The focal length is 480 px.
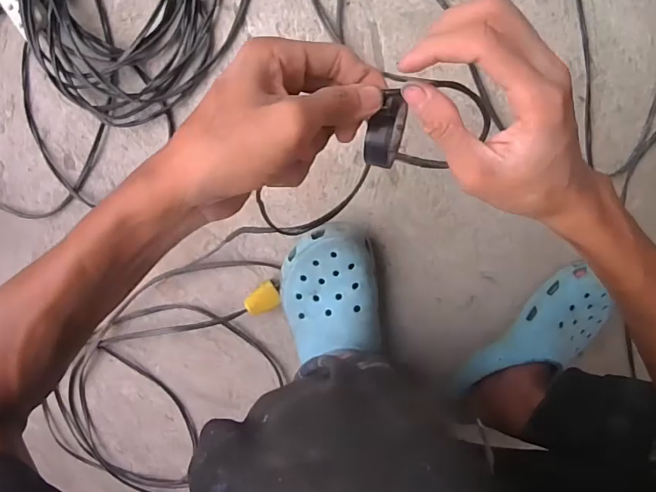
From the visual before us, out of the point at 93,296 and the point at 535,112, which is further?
the point at 93,296

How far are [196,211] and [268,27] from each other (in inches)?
12.92

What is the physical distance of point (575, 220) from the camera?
25.3cm

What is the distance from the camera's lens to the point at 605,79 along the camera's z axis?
489mm

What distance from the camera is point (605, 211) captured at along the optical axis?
254 millimetres

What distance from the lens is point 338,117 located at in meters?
0.24

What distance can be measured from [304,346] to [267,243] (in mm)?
131

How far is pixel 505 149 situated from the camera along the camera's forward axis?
0.23 m

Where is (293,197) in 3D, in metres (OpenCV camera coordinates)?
(-0.040, -0.056, 0.556)

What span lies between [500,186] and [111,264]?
216 millimetres

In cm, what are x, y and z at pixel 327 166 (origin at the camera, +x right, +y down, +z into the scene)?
(-0.1, -9.1, 54.5)

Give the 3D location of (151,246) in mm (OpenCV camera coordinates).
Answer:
(-97, 2, 251)

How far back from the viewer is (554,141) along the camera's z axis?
0.21 meters

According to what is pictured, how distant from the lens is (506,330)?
0.59 m

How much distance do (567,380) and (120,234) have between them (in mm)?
482

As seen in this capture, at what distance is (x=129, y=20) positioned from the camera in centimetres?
48.4

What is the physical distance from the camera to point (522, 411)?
1.645 ft

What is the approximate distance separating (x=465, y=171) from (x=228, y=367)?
1.602ft

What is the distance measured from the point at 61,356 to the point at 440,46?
0.945 feet
